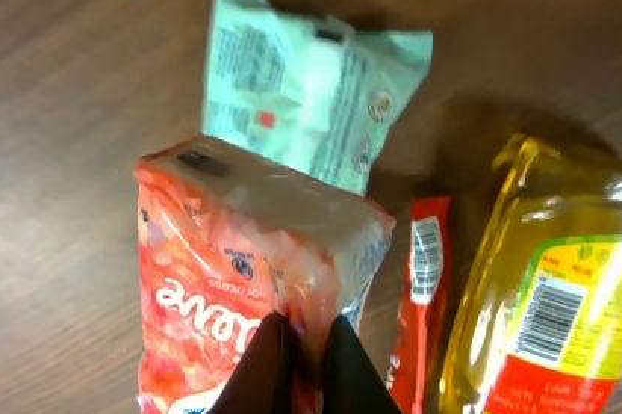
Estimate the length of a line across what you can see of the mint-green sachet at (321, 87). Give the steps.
Actual size: about 7.2 cm
Opposite edges: (207, 46), (398, 115)
Size in pixels = sqrt((398 - 207)^2 + (115 - 46)^2) = 203 px
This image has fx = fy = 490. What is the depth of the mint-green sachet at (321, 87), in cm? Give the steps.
Depth = focal length * actual size / size in pixels = 490 * 7.2 / 203 = 17.4 cm
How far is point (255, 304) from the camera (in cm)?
8.5
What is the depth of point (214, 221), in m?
0.08
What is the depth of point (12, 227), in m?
0.22
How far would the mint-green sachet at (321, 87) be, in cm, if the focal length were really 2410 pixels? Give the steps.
Depth = focal length * actual size / size in pixels = 2410 * 7.2 / 203 = 85.5 cm
